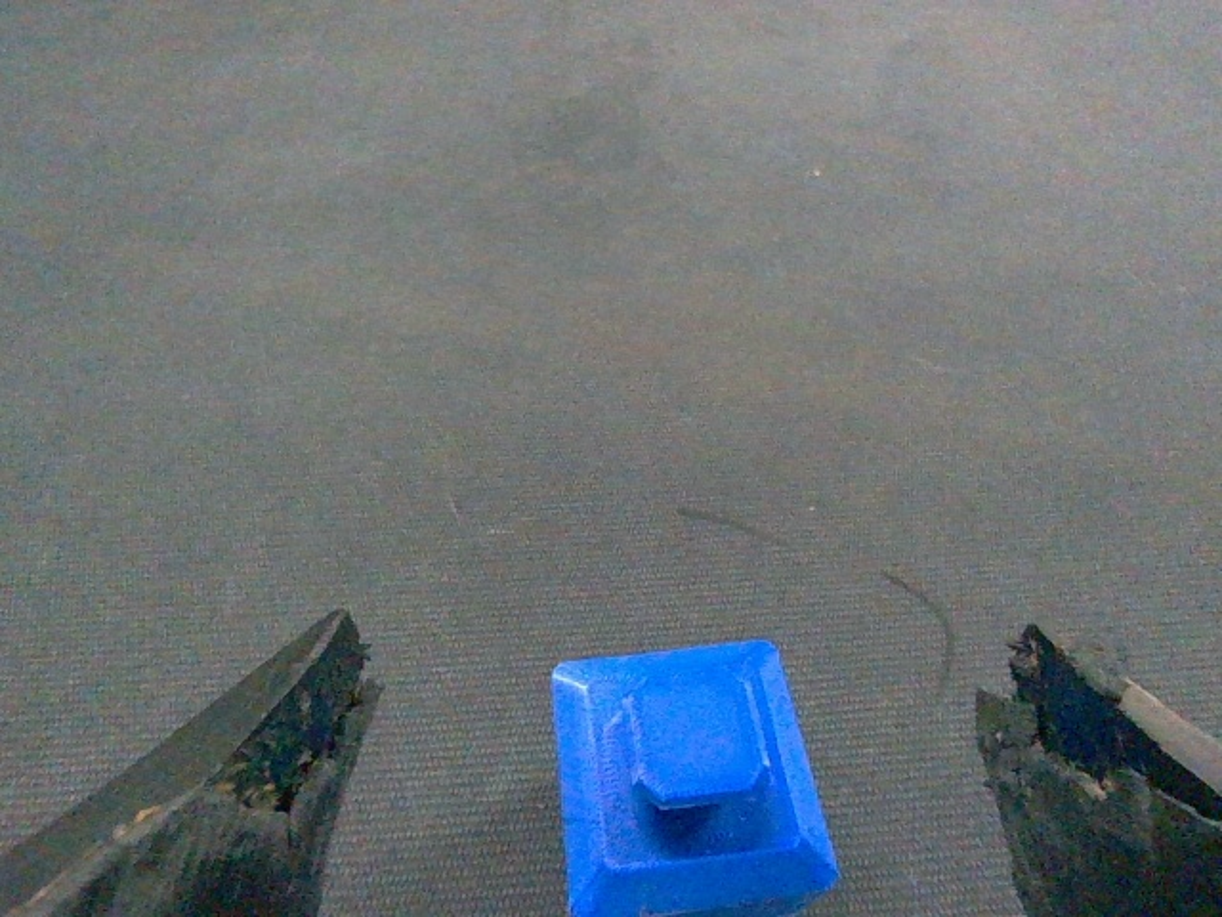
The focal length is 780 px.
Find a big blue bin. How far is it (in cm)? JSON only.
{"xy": [690, 797], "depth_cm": 12.0}
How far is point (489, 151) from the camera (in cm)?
45.0
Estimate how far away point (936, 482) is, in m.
0.28
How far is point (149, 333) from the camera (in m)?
0.33
